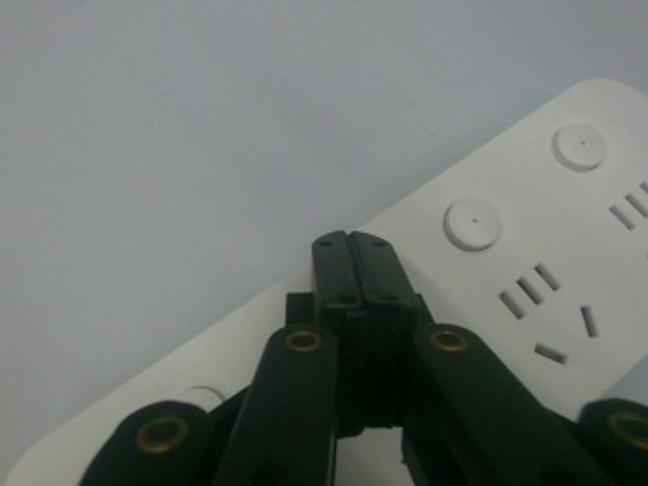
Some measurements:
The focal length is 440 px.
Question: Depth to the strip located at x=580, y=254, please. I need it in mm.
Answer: 118

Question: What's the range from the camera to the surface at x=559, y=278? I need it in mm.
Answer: 115

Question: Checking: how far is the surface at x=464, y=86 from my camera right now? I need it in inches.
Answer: 6.8

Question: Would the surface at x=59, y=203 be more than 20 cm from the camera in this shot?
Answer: no

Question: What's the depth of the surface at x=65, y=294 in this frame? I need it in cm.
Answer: 13.4

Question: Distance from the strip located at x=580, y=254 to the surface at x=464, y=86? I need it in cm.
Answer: 8.6

